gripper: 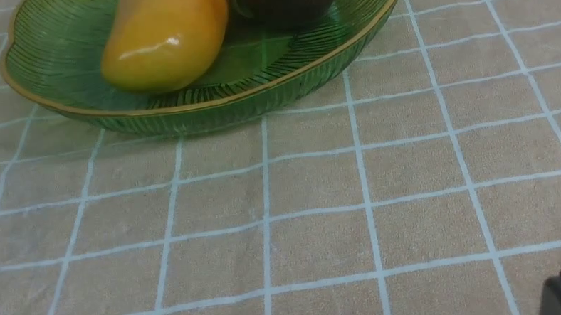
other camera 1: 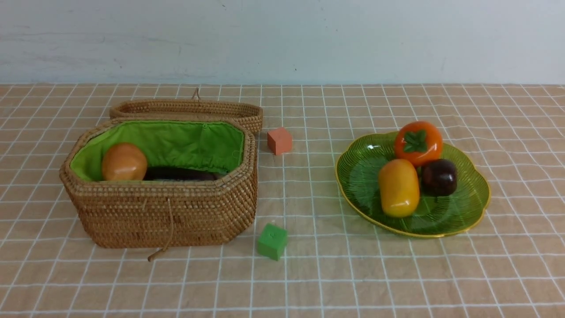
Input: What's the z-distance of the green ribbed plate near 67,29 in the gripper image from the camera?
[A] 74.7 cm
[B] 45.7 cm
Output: [B]
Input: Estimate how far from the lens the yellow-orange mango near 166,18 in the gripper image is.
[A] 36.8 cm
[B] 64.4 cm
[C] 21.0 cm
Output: [A]
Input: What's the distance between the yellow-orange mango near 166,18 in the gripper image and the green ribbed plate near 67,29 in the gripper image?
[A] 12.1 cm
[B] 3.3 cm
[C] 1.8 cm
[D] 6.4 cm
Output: [A]
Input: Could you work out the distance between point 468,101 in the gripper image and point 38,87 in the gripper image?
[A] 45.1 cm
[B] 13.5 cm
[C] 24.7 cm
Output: [C]
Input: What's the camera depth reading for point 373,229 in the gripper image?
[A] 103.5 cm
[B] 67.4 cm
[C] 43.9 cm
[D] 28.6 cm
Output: [D]
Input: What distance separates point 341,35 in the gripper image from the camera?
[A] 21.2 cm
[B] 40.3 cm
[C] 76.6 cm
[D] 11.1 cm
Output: [B]
